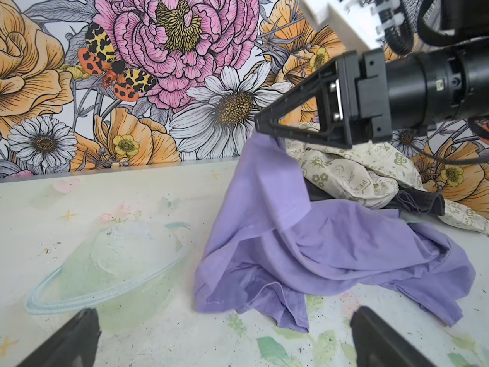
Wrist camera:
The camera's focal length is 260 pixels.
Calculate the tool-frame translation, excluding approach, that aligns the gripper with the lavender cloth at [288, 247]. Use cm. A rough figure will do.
right: 9, down: 15

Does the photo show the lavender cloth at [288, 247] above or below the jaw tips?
above

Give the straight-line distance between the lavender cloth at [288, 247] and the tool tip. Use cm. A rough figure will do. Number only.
27

